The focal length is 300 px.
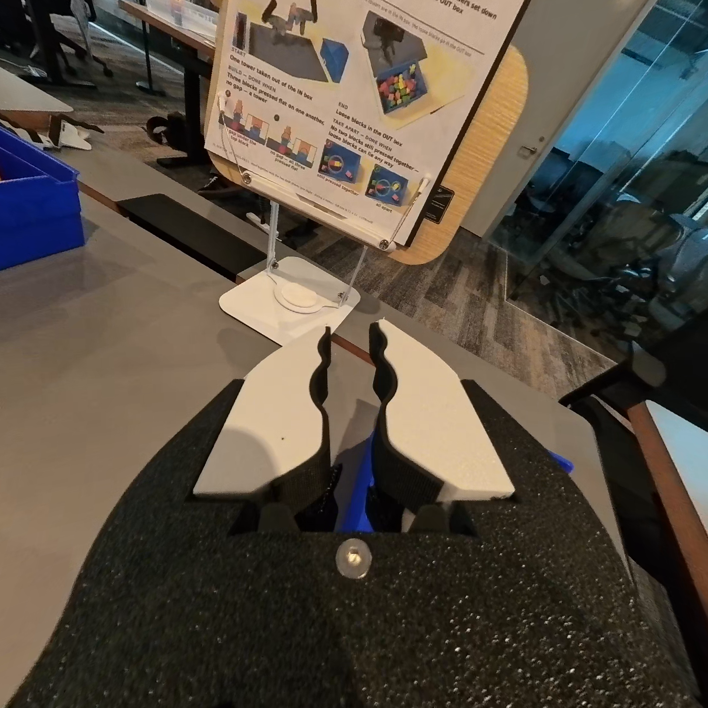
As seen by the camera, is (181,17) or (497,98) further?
(181,17)

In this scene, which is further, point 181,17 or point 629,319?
point 629,319

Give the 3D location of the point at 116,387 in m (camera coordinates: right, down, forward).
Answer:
(-0.250, 0.035, 0.313)

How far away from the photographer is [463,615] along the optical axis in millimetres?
42

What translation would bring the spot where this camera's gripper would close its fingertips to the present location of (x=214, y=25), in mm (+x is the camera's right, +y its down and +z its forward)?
(-774, -1814, 1511)

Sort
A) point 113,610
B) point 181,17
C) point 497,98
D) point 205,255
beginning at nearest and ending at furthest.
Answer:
point 113,610
point 497,98
point 205,255
point 181,17

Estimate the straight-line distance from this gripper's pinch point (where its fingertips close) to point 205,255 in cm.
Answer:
47.2

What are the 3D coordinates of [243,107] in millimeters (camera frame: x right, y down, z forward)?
(-132, -294, 354)

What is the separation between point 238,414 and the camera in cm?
8.0

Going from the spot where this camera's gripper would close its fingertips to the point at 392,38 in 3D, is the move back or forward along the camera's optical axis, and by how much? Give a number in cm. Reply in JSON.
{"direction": "forward", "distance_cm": 16.8}

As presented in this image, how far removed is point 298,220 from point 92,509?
7.381 ft

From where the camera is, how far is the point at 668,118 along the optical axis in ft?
8.995

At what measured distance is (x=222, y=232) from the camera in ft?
1.867

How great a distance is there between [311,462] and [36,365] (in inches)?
15.33

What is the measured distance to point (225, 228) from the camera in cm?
58.2

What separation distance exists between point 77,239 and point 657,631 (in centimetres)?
186.0

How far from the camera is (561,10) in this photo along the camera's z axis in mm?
2346

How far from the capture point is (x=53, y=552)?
0.721ft

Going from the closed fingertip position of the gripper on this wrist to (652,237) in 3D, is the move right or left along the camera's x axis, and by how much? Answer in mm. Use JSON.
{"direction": "right", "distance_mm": 2692}

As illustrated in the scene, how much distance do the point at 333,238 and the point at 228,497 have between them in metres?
2.323

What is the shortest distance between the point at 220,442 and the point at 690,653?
0.568m

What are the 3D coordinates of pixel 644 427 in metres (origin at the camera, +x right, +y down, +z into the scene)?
(0.458, 0.116, 0.468)

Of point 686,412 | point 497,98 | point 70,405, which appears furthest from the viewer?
point 686,412

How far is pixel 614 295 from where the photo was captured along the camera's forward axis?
306.2 cm

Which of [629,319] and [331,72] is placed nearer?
[331,72]

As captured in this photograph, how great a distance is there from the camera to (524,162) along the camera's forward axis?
2.970m

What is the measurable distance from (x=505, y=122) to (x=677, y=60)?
3971 millimetres
